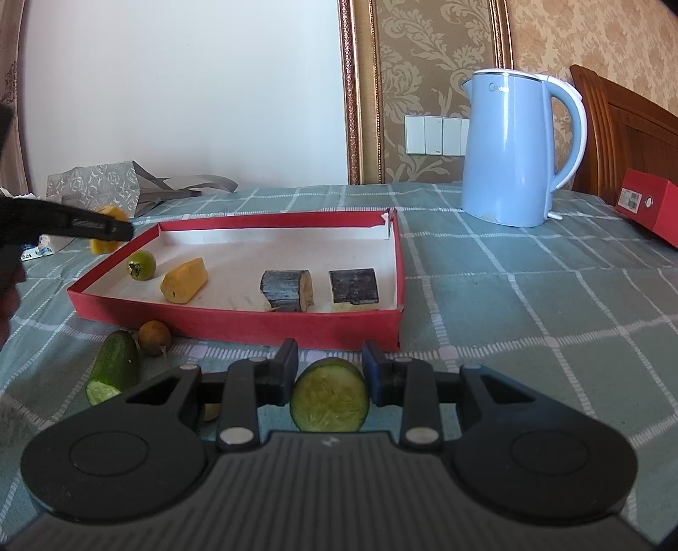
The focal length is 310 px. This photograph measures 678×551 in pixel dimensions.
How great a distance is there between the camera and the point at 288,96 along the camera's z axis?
0.705 m

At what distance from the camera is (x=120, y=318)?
23.1 cm

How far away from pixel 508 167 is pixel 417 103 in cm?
32.9

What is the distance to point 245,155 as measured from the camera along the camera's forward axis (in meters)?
0.778

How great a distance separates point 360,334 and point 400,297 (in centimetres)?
3.6

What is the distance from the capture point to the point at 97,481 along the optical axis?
3.4cm

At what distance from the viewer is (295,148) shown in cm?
76.5

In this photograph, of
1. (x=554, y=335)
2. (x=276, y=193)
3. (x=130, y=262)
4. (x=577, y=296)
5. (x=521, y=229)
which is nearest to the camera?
(x=554, y=335)

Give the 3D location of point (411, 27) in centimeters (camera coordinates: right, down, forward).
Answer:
(18.4, -53.5, 53.5)

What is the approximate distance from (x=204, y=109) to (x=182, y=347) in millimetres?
733

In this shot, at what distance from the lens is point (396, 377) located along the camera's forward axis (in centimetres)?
9.3

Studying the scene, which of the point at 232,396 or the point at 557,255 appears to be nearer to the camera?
the point at 232,396

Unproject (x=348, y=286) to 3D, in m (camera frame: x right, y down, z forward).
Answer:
(0.014, 0.013, 0.225)

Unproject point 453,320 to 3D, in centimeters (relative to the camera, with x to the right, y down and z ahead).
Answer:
(9.7, 4.0, 23.1)

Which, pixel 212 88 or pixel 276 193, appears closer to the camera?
pixel 276 193

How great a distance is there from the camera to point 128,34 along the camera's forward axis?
60.2 cm

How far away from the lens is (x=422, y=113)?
626 millimetres

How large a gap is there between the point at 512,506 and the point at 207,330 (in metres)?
0.217

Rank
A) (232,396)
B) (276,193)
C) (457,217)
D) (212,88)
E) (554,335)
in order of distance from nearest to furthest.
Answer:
1. (232,396)
2. (554,335)
3. (457,217)
4. (276,193)
5. (212,88)

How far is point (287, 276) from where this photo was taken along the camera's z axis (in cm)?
23.6

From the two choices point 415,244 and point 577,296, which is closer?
point 577,296

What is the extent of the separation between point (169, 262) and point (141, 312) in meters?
0.142

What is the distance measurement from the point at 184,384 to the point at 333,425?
0.055 metres
